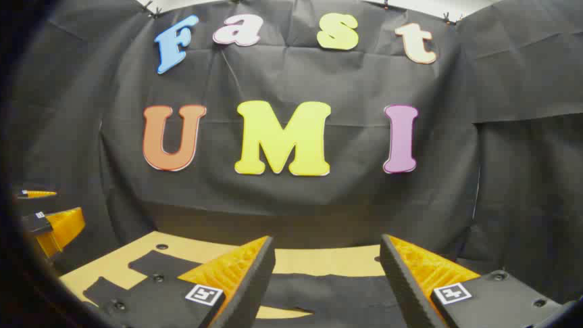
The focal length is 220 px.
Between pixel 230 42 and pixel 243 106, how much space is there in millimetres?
367

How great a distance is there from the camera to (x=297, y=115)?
78.9 centimetres

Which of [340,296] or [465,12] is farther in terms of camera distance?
[465,12]

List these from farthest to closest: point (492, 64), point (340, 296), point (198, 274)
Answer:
1. point (492, 64)
2. point (340, 296)
3. point (198, 274)

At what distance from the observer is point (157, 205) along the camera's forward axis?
0.768 metres

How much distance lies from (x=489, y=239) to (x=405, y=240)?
0.447 m

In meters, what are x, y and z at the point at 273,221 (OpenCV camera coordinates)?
(-0.073, 0.250, 0.808)

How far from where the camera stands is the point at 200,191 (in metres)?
0.804

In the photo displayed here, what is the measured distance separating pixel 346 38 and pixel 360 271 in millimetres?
1092

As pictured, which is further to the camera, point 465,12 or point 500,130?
point 465,12

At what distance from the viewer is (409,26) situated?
0.803 metres

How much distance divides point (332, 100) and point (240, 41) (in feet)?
1.694

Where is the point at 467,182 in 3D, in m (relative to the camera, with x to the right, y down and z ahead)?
(0.795, 0.112, 0.746)

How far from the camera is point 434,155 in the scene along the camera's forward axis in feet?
2.576

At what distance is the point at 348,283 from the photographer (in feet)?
1.761

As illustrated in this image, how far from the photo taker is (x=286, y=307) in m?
0.433

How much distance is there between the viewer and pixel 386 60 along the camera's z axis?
814 millimetres

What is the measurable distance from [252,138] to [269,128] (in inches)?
2.99

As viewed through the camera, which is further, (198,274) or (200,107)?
(200,107)

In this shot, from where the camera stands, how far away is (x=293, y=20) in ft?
2.652

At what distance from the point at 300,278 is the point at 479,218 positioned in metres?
0.874

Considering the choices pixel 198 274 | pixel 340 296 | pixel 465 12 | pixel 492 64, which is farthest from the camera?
pixel 465 12

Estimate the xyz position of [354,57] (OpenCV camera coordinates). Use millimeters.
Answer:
(262, -532, 819)
